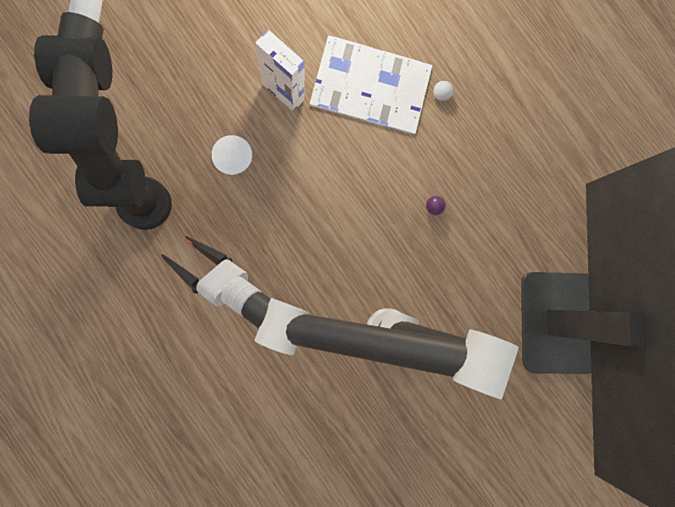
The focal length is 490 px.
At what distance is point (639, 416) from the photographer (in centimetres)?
81.6

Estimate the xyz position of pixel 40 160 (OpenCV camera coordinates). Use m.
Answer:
(-0.627, -0.197, 1.033)

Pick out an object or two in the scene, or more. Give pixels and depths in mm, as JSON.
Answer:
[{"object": "ball", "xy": [435, 205], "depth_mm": 1047}, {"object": "box", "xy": [281, 70], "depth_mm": 931}, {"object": "monitor", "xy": [648, 326], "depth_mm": 801}, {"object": "coaster", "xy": [231, 155], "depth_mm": 1062}]

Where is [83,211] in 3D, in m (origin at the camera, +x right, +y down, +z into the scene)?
(-0.535, -0.088, 1.029)

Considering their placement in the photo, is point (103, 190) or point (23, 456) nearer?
point (103, 190)

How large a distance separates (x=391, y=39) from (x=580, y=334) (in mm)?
752

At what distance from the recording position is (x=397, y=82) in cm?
110.1

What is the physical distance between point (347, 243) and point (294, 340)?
34.7 centimetres

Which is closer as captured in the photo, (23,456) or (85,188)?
(85,188)

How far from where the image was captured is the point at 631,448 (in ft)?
2.732

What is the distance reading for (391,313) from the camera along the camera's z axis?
930 mm

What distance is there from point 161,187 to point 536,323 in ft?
2.792

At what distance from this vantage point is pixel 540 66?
1.142 metres

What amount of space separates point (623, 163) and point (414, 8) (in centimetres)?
60.3

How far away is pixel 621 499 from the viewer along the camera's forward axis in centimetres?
105.8

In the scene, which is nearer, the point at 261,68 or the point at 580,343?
the point at 261,68

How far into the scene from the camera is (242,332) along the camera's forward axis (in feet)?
3.381

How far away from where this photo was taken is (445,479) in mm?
1033
